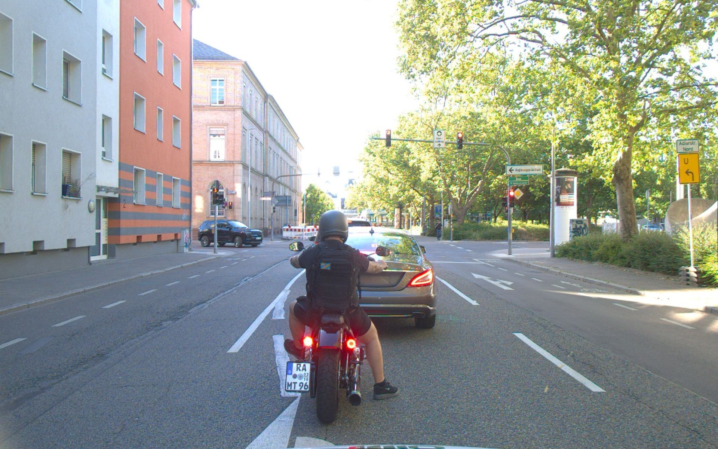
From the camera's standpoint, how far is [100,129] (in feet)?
66.2

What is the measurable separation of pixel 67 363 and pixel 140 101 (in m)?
19.5

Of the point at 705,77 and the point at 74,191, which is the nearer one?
the point at 74,191

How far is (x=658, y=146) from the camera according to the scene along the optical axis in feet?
78.9

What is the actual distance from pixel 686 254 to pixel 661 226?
289 cm

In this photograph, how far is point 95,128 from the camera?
1962 cm

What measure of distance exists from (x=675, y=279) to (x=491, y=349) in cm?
1109

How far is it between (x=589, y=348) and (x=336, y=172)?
147 ft

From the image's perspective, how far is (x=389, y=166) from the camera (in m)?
76.5

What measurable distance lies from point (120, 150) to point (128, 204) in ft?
6.61

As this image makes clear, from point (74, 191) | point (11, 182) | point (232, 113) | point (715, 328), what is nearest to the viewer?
point (715, 328)

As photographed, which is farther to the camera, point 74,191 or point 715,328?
point 74,191

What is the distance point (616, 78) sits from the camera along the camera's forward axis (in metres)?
18.5

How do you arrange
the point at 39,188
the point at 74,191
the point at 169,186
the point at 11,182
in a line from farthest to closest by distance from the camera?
the point at 169,186, the point at 74,191, the point at 39,188, the point at 11,182

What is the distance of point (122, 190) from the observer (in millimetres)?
20540

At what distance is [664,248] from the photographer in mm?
17198

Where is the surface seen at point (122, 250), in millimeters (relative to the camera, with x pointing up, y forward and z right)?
(-1035, 22460, -9005)

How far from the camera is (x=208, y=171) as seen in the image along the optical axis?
48.2 m

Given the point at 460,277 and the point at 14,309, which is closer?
the point at 14,309

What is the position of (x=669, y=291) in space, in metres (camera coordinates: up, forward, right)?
(-1.54, 13.80, 6.95)

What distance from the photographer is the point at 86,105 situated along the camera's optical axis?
19.0 metres

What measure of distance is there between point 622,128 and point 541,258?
6962 millimetres

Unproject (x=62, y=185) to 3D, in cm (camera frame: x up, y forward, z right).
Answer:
(97, 1748, -875)
